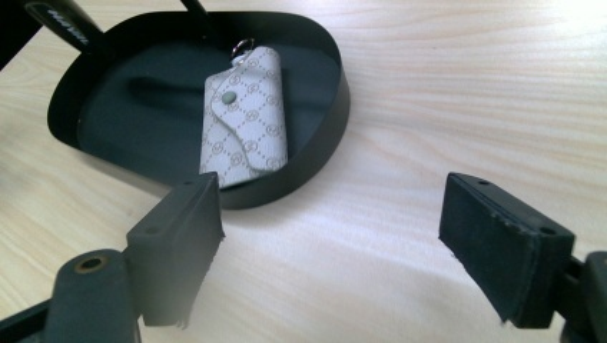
3D dist the tray at 337,107 to the pouch at 244,107 (centimeters): 6.3
range to the tray at 337,107 (centimeters): 19.0
deeper of the pouch at 244,107 and the point at 79,215: point at 79,215
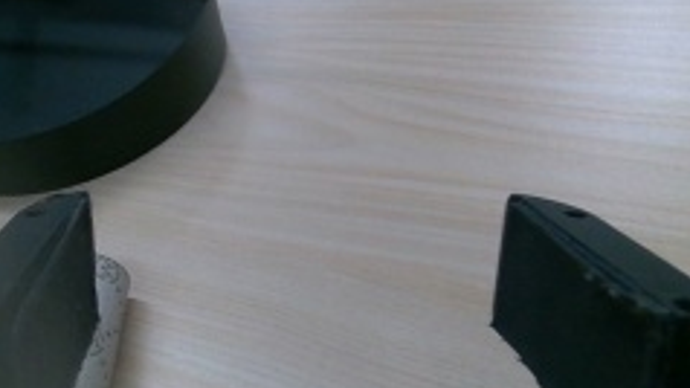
3D dist the point at 387,311 to the point at 381,97 (centimeters): 9.6
range to the point at 381,97 (centimeters): 25.3
deeper of the point at 137,7 and the point at 387,311: point at 137,7
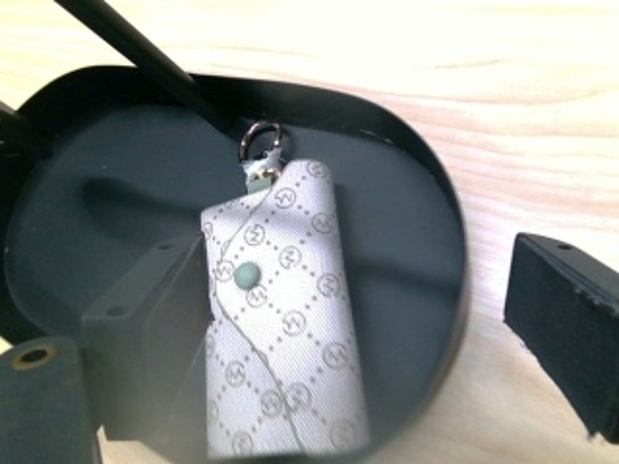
3D dist the point at 165,381 to the pouch at 289,319 (centimeters): 7.9
range to the pouch at 289,319 (centimeters): 15.1
deeper of the point at 418,122 and the point at 372,364: point at 418,122
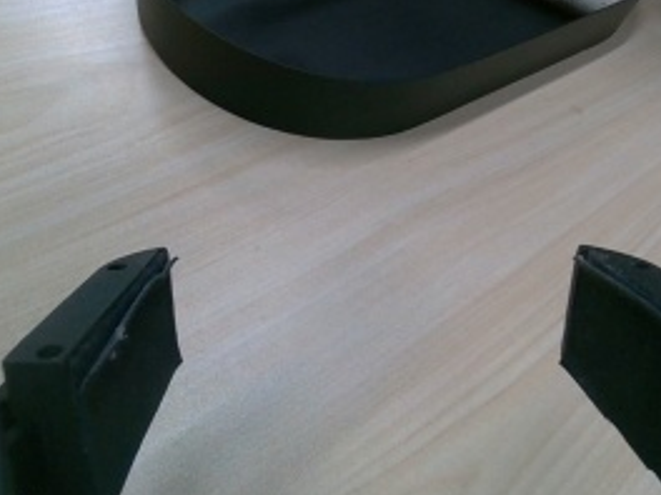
3D dist the tray wall at 339,101 to the point at 654,148 (centimeters): 16.1
range to the tray wall at 339,101 (centimeters): 19.1
deeper of the point at 53,258 and the point at 654,148: point at 654,148
